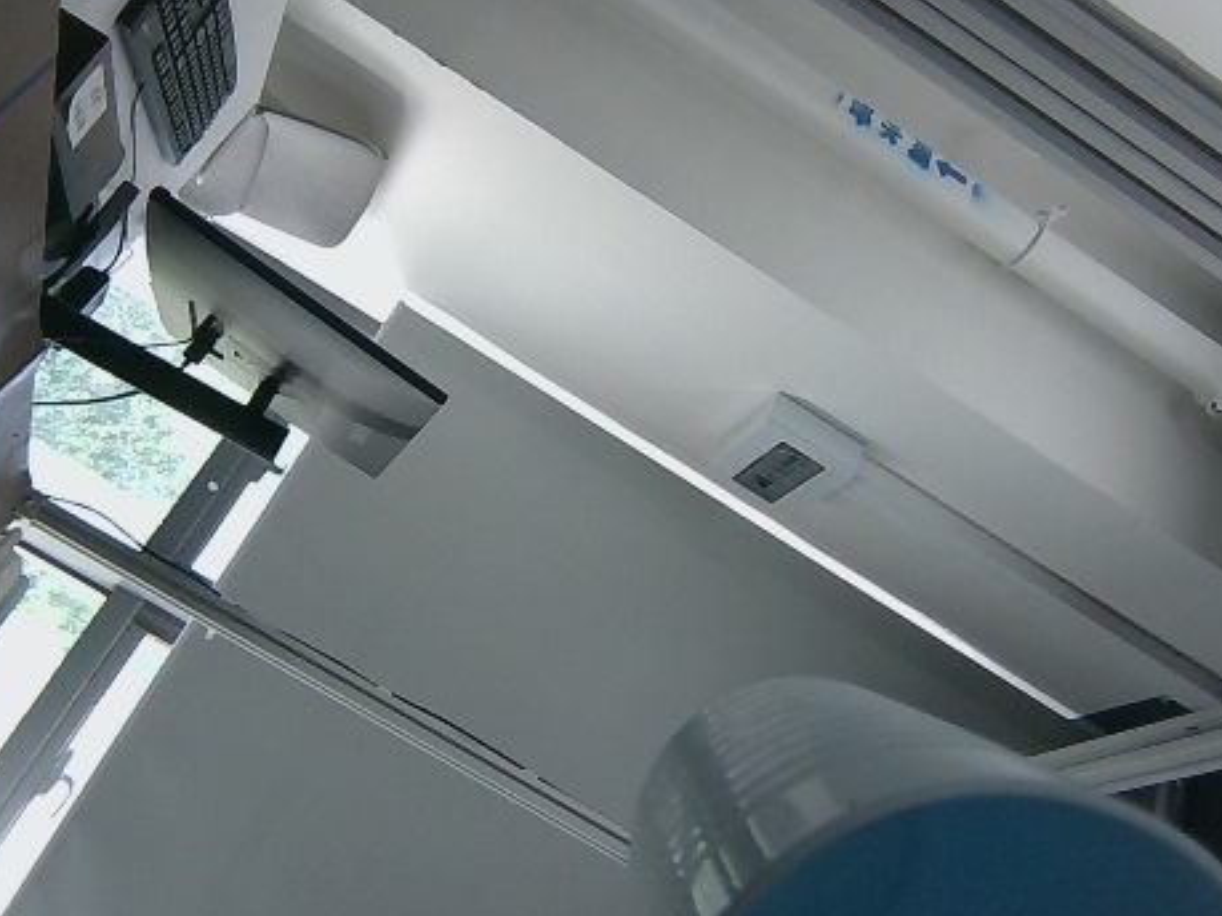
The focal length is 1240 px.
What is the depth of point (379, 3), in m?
2.434
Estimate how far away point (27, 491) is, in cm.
141.4
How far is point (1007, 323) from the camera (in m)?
2.658
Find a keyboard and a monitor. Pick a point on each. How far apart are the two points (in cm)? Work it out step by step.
Keyboard: pixel (177, 25), depth ≈ 125.9 cm
Monitor: pixel (254, 320), depth ≈ 118.0 cm
Offset across the image ≈ 32.0 cm
Depth offset = 125.9 − 118.0 = 7.9 cm
Distance = √(offset across the image² + depth offset²) = √(32.0² + 7.9²) = 33.0 cm
